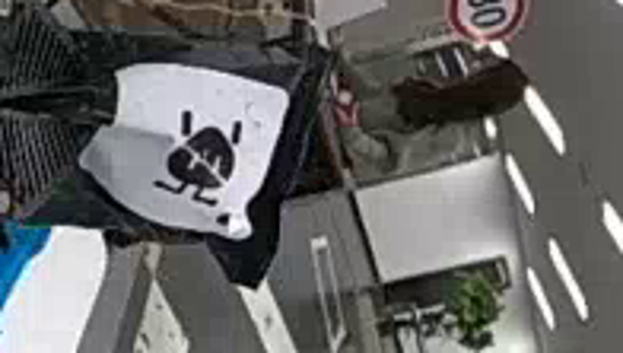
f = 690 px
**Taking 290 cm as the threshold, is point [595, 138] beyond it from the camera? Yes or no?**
Yes

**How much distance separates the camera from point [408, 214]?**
Seen from the camera, point [408, 214] lies at a depth of 981.3 cm.

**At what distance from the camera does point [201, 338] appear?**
From where the picture was taken, point [201, 338] is about 332.1 cm away.

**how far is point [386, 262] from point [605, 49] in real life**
Going straight from point [605, 49] to point [386, 262] covers 557.0 cm.

